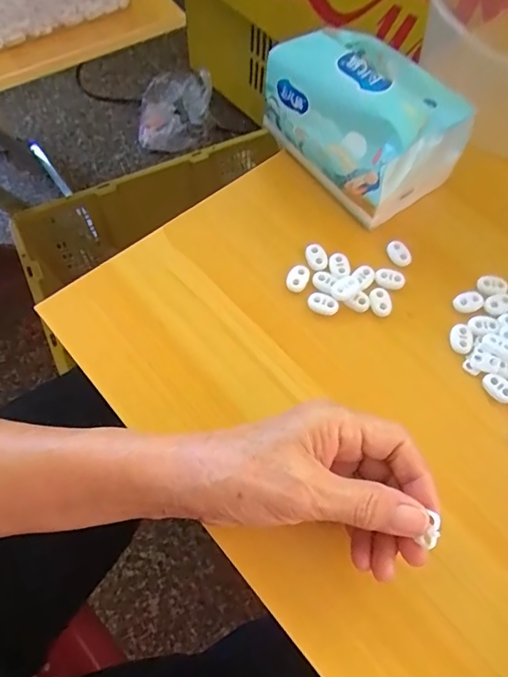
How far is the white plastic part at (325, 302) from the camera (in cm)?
34.5
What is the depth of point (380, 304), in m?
0.346
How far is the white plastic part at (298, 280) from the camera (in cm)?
35.4
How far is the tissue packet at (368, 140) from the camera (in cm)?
37.1
